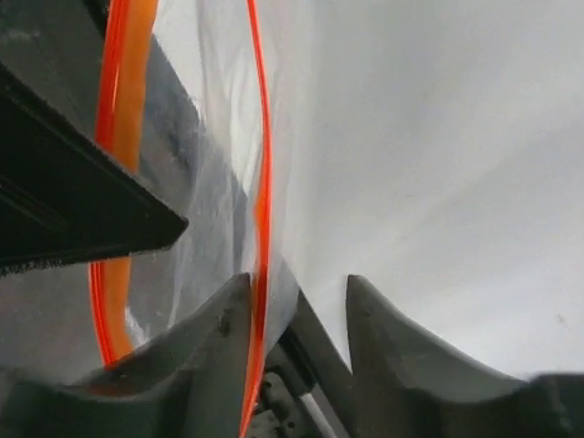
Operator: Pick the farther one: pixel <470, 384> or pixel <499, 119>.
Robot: Pixel <499, 119>.
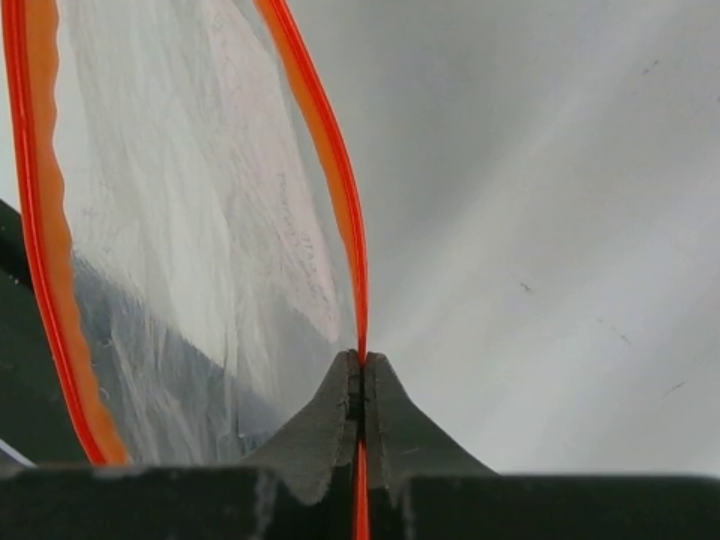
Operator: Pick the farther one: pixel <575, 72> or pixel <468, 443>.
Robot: Pixel <468, 443>.
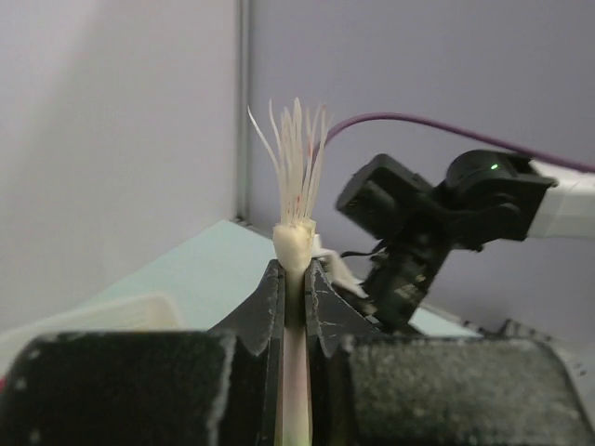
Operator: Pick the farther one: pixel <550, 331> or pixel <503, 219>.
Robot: Pixel <550, 331>.
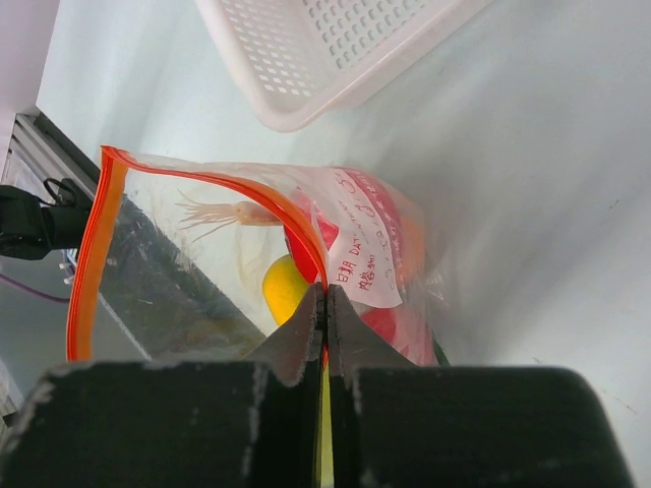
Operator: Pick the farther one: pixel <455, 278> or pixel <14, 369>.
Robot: Pixel <14, 369>.
